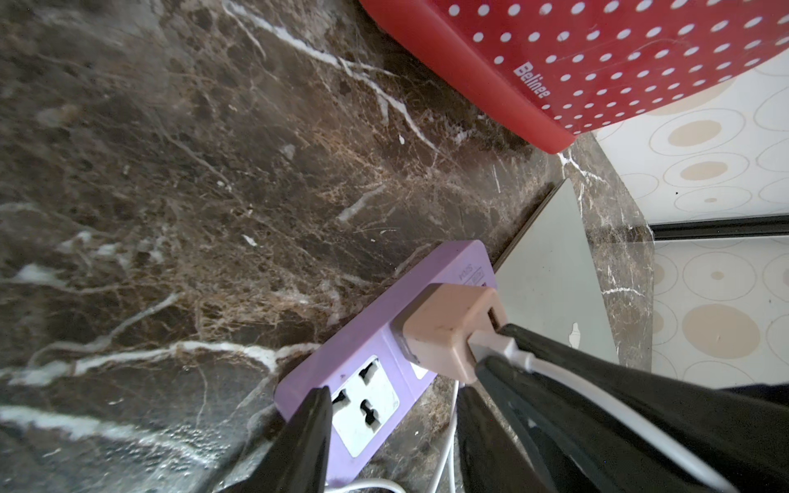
if the hand moves 0.034 metres straight ahead, does it still fall short of the purple power strip at x=367, y=341 Answer: yep
if the hand moves 0.014 metres straight ahead, does it still fall short of the pink charger block at x=439, y=328 Answer: yep
if the hand moves 0.03 metres straight ahead, does it still fall short of the white plug at x=494, y=344 Answer: nope
Does aligning the hand with the pink charger block at x=439, y=328 involve moving right? Answer: yep
